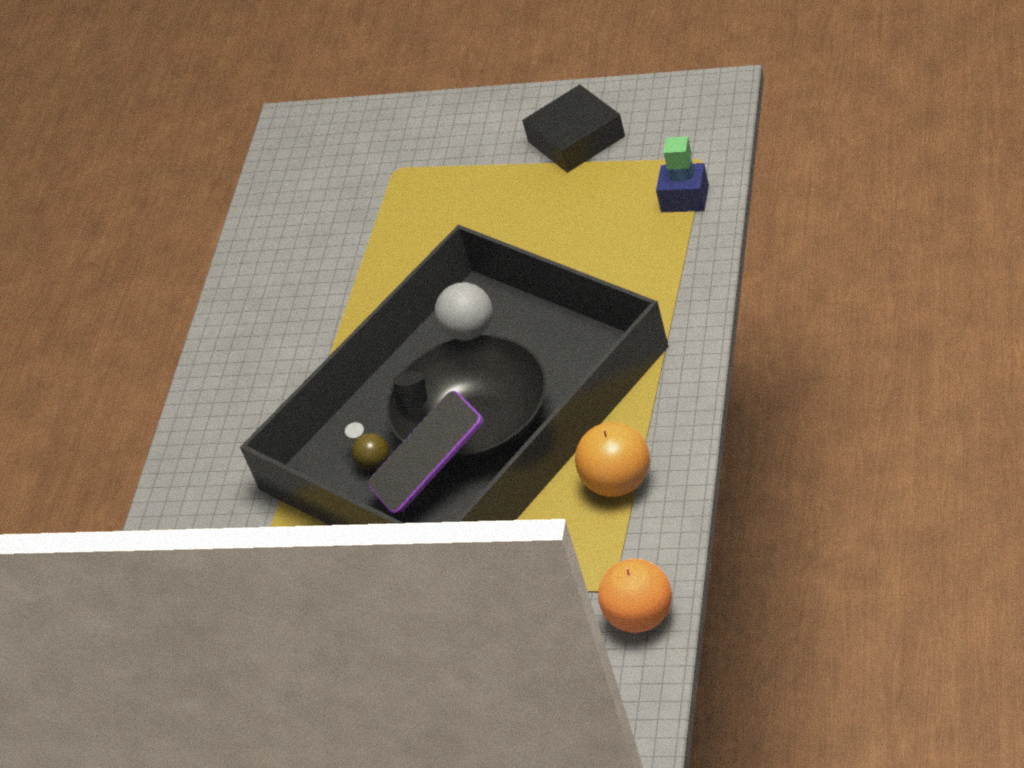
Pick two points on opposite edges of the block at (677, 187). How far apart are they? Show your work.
Physical span ≈ 6.3 cm
Edge pixels: (656, 188), (708, 186)
Span in pixels = sqrt((708 - 656)^2 + (188 - 186)^2) = 52 px
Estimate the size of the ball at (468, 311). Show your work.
Physical span ≈ 6.5 cm
Edge pixels: (435, 311), (492, 311)
Span in pixels = 492 - 435 = 57 px
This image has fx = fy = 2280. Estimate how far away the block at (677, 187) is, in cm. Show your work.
Depth = focal length * physical span / span in pixels = 2280 * 6.3 / 52 = 276.2 cm
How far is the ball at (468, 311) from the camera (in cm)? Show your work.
Depth = focal length * physical span / span in pixels = 2280 * 6.5 / 57 = 260.0 cm
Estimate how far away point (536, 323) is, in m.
2.700
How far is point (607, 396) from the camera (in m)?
2.562
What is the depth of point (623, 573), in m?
2.328
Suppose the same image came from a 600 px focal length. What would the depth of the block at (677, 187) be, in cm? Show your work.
Depth = focal length * physical span / span in pixels = 600 * 6.3 / 52 = 72.7 cm
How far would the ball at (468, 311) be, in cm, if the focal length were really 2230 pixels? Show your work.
Depth = focal length * physical span / span in pixels = 2230 * 6.5 / 57 = 254.3 cm
